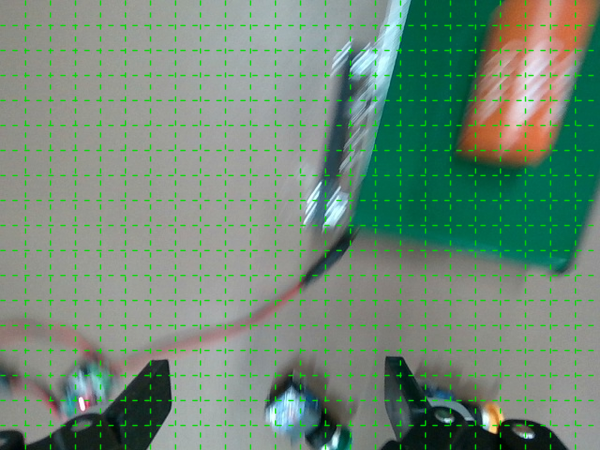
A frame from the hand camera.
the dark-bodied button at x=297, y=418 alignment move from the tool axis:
Right 0.6 centimetres / down 10.9 centimetres.
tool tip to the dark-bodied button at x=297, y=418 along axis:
13.0 centimetres.
